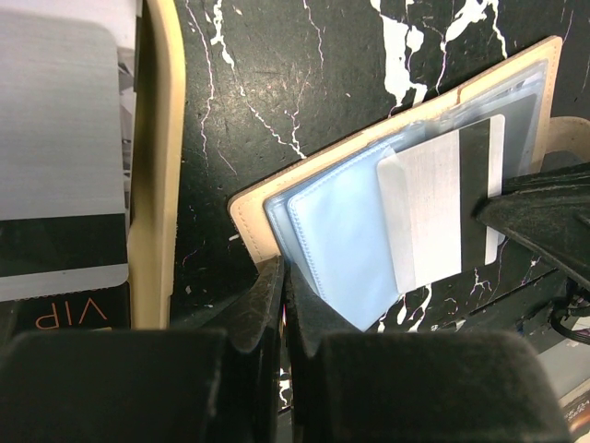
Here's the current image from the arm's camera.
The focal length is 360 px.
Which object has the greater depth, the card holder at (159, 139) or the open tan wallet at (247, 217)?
The open tan wallet
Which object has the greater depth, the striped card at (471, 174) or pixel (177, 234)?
The striped card at (471, 174)
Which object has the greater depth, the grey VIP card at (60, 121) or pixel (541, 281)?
Pixel (541, 281)
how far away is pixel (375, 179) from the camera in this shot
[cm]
14.4 cm
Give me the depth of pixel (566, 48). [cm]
16.1 cm
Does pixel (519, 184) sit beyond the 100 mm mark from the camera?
Yes
